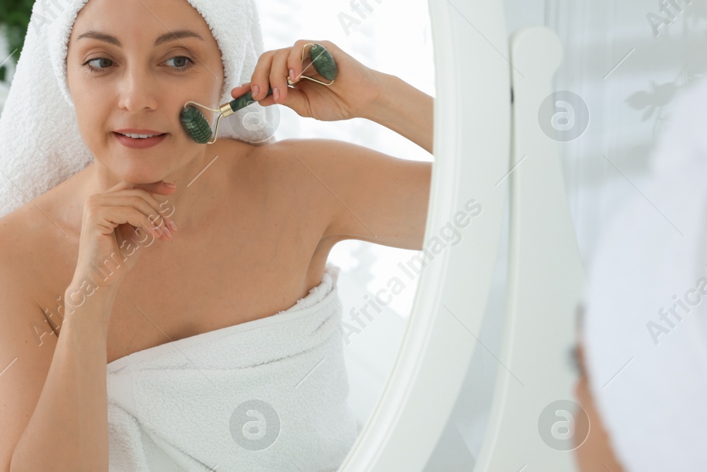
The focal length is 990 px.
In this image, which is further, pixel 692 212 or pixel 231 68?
pixel 231 68

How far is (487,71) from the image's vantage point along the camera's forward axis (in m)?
0.74

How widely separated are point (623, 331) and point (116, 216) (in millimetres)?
463

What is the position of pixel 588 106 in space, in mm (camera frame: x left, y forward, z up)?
(-221, 919, 122)

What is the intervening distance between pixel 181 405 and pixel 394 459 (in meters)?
0.17

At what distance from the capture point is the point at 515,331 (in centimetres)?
76

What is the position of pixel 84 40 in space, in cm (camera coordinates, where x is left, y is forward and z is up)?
(16, 62, 12)

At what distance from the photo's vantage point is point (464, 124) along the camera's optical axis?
0.73 metres

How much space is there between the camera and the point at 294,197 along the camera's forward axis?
0.70 meters

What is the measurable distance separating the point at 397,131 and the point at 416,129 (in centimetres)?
1

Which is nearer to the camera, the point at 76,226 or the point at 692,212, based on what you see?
the point at 692,212

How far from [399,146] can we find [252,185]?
12cm

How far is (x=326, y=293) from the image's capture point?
0.70 meters

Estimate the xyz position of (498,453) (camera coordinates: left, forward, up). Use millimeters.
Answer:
(-114, 764, -171)

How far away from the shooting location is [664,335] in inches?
9.5

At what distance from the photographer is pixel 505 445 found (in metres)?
0.76

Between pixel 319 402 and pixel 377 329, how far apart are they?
0.22ft

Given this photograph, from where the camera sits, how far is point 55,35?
2.01 feet

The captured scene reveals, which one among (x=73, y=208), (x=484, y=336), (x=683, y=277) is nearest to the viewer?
(x=683, y=277)

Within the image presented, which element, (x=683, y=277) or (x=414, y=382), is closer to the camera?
(x=683, y=277)

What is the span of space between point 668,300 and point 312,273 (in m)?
0.47

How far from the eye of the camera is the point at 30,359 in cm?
63

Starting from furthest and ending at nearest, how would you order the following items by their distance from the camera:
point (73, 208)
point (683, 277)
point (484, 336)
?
point (484, 336) > point (73, 208) > point (683, 277)
